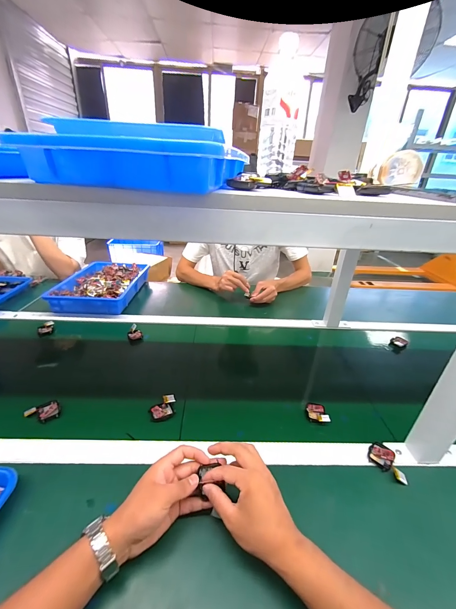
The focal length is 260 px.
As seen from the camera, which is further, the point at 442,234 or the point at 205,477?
the point at 205,477

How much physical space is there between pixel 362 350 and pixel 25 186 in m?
0.863

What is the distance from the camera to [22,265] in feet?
3.544

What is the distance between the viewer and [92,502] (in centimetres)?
38.2

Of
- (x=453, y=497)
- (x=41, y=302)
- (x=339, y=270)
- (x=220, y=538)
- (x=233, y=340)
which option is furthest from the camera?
(x=233, y=340)

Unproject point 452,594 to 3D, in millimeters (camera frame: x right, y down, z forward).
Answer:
(275, 355, 321)

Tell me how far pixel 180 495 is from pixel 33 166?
415mm

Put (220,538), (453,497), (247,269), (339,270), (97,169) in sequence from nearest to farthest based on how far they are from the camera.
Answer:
(97,169), (220,538), (453,497), (339,270), (247,269)

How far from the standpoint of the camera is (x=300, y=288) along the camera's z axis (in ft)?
3.692

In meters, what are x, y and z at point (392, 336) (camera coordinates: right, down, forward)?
(0.490, 0.096, 0.778)

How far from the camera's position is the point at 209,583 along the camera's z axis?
1.016 ft

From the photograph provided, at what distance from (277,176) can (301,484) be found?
0.473 meters

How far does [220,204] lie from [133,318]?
24.83 inches

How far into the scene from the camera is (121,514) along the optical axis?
0.313m

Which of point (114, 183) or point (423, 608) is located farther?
point (423, 608)

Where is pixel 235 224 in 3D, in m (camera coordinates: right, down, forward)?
(0.009, -0.091, 0.301)

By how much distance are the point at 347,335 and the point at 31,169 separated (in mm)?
845

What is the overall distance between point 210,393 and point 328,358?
0.624m

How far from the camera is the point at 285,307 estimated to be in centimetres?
102.4

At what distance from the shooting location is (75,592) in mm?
268

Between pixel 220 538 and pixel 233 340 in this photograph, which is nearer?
pixel 220 538

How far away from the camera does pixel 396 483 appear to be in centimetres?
42.1

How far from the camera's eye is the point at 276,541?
0.289m
